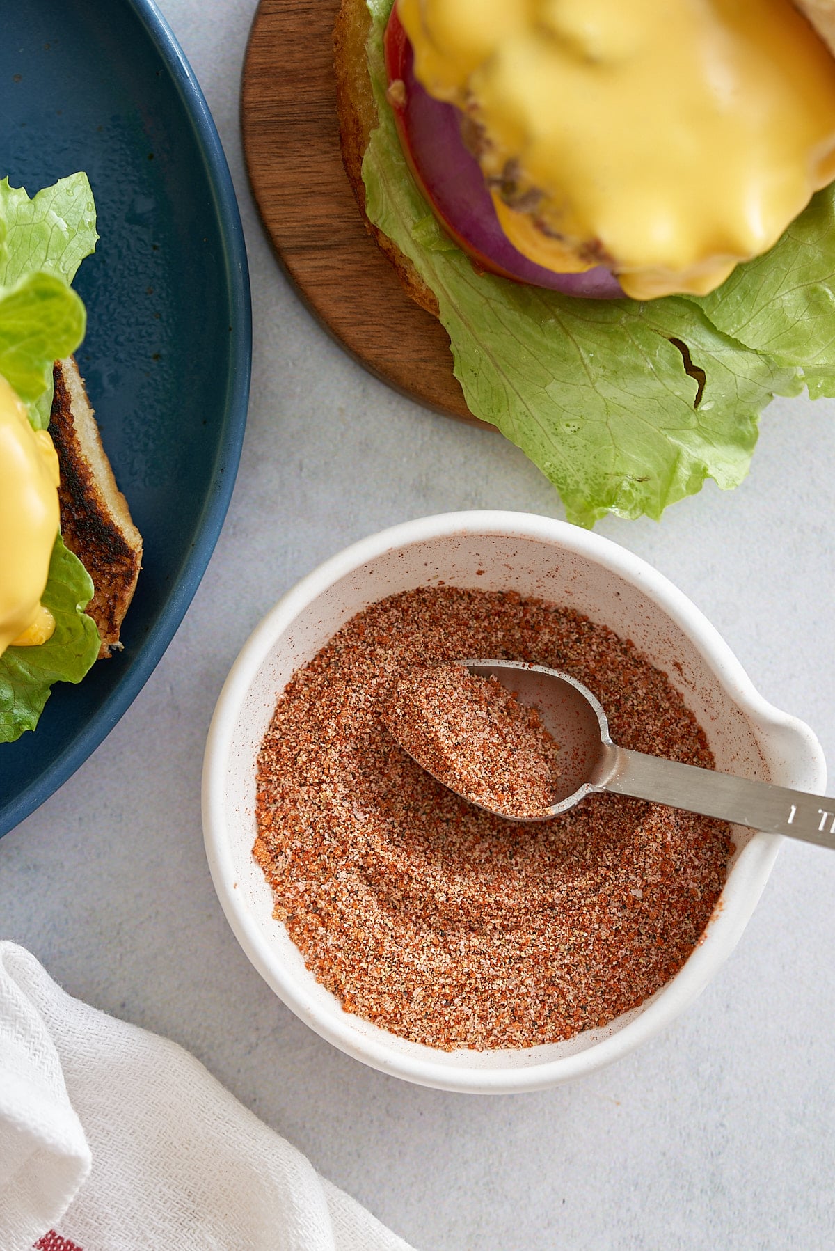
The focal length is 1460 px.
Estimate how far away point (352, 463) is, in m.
0.28
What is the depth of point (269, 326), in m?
0.27
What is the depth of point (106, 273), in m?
0.27
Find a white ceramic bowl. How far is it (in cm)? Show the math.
Location: (558, 582)
Edges: (227, 912), (712, 632)
Apparent size = √((712 - 227)² + (912 - 632)²) = 560 px
Actual size ≈ 9.7 cm
Depth = focal length × actual size / apparent size = 1460 × 9.7 / 560 = 25.3 cm
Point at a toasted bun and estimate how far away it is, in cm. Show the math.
Location: (94, 507)
Edges: (61, 362), (119, 647)
Apparent size = √((119 - 61)² + (647 - 362)²) = 291 px
Actual size ≈ 5.2 cm
Depth = focal length × actual size / apparent size = 1460 × 5.2 / 291 = 26.1 cm
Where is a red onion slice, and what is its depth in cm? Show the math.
Location: (467, 184)
Edges: (385, 42), (565, 294)
Apparent size = √((565 - 385)² + (294 - 42)²) = 310 px
Actual size ≈ 4.9 cm
Depth = focal length × actual size / apparent size = 1460 × 4.9 / 310 = 23.1 cm
